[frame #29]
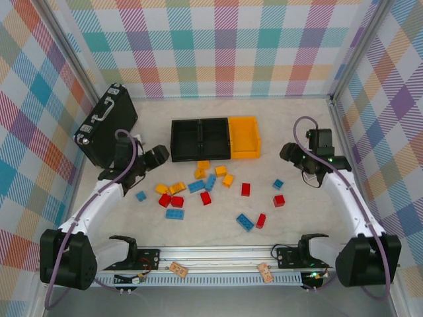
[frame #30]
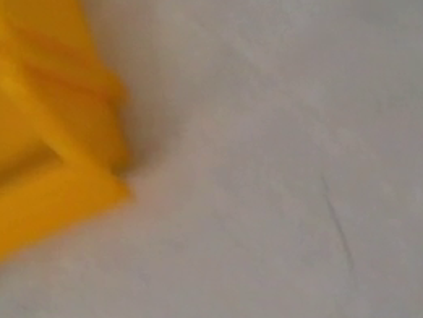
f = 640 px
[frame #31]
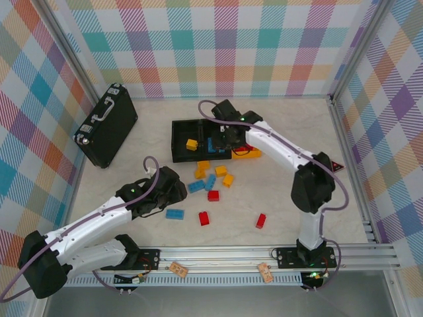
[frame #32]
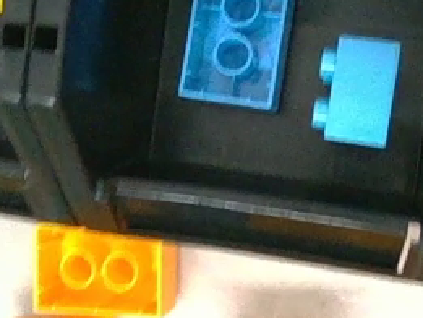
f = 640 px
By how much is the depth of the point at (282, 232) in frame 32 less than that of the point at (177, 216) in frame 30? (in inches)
3.2 in
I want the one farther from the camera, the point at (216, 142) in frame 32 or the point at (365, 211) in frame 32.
the point at (216, 142) in frame 32
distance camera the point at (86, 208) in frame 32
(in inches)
7.9 in
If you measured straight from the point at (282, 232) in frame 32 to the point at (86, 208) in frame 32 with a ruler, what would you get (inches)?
2.4 in
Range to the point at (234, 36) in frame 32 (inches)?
8.2 in
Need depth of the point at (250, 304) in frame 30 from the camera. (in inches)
10.2 in
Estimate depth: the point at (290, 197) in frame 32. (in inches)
7.9 in
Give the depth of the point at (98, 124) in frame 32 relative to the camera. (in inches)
7.7 in
